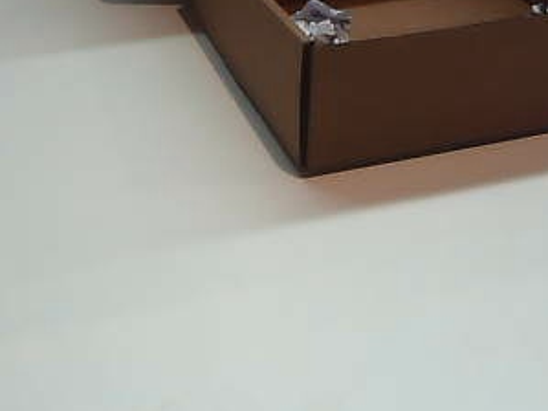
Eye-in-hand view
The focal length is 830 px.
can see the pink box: NO
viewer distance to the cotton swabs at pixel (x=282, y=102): cotton swabs not visible
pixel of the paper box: (x=495, y=85)
